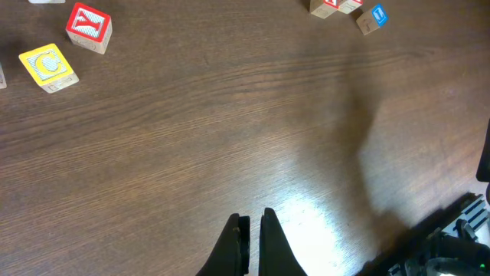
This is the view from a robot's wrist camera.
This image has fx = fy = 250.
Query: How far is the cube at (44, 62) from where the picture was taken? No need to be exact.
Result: About 9 inches
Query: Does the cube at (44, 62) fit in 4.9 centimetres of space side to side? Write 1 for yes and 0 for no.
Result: 1
